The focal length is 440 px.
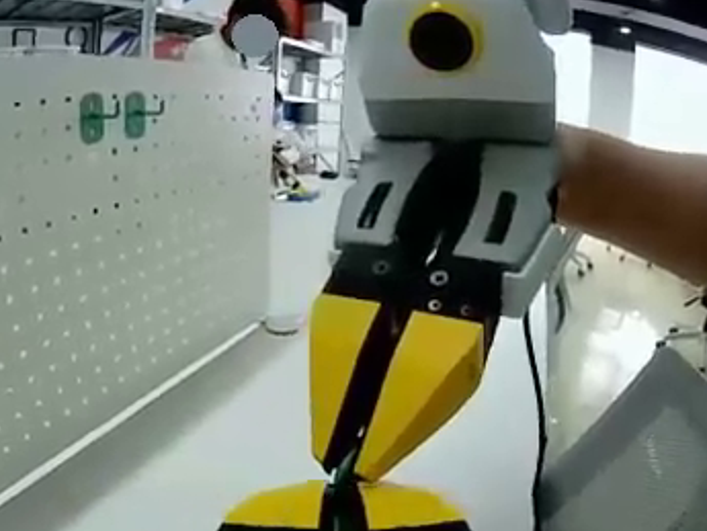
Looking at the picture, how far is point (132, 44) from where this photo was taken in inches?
104.26

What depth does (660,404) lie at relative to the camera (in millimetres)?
275

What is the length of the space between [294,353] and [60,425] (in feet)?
1.07

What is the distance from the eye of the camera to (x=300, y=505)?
0.279ft

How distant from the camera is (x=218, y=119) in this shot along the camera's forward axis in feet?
1.55

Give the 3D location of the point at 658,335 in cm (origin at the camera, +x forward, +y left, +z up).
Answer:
(235.4, -205.6, -44.9)

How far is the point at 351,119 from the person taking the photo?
5010 millimetres

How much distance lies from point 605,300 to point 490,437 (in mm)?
3028

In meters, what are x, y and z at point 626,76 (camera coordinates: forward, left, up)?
(4.414, -3.550, 2.449)

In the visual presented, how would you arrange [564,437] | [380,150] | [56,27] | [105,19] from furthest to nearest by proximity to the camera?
1. [105,19]
2. [56,27]
3. [564,437]
4. [380,150]

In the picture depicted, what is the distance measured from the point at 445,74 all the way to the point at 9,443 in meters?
0.42

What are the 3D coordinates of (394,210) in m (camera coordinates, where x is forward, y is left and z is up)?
(0.148, -0.014, 0.019)

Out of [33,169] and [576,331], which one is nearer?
[33,169]

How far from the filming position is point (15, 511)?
9.88 inches

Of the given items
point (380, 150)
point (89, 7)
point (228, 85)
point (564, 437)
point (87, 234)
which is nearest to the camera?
point (380, 150)

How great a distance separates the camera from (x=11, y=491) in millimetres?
269

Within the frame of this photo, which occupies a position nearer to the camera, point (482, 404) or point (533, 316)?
point (482, 404)

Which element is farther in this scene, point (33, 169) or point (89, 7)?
point (89, 7)

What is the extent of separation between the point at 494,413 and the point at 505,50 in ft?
1.46

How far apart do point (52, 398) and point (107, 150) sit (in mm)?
236

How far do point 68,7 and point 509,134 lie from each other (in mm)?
2810

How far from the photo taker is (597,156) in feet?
0.72

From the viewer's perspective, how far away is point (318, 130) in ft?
15.00
